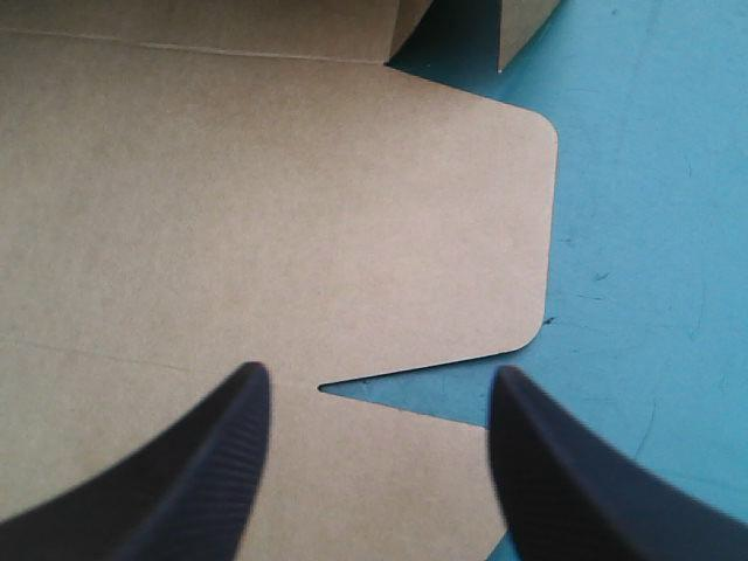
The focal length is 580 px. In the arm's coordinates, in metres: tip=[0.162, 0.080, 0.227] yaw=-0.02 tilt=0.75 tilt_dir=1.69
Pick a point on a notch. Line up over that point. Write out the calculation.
Notch: at (409, 392)
Spot straight below the gripper: (412, 444)
Offset right in the picture ≈ -0.001 m
Offset up in the picture ≈ 0.023 m
Picture right, in the arm's axes = (cos(yaw), sin(yaw)) = (cos(-0.02), sin(-0.02)) = (1.000, -0.020)
Picture up, in the arm's axes = (-sin(yaw), cos(yaw)) = (0.020, 1.000)
Move = offset right × picture right + offset up × picture up = -0.001 × (1.000, -0.020) + 0.023 × (0.020, 1.000) = (-0.001, 0.023) m
Target = tip + move = (0.162, 0.080) + (-0.001, 0.023) = (0.161, 0.103) m
Distance to move = √((-0.001)² + 0.023²) = 0.023 m
Lined up to begin with (within 0.02 m)? 0.023 ≥ 0.02, so no
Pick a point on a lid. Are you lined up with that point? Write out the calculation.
Lid: at (233, 210)
Spot straight below the gripper: (412, 444)
Offset right in the picture ≈ -0.091 m
Offset up in the picture ≈ 0.114 m
Picture right, in the arm's axes = (cos(yaw), sin(yaw)) = (cos(-0.02), sin(-0.02)) = (1.000, -0.020)
Picture up, in the arm's axes = (-sin(yaw), cos(yaw)) = (0.020, 1.000)
Move = offset right × picture right + offset up × picture up = -0.091 × (1.000, -0.020) + 0.114 × (0.020, 1.000) = (-0.089, 0.116) m
Target = tip + move = (0.162, 0.080) + (-0.089, 0.116) = (0.073, 0.196) m
Distance to move = √((-0.089)² + 0.116²) = 0.146 m
Lined up (within 0.02 m)? 0.146 ≥ 0.02, so no
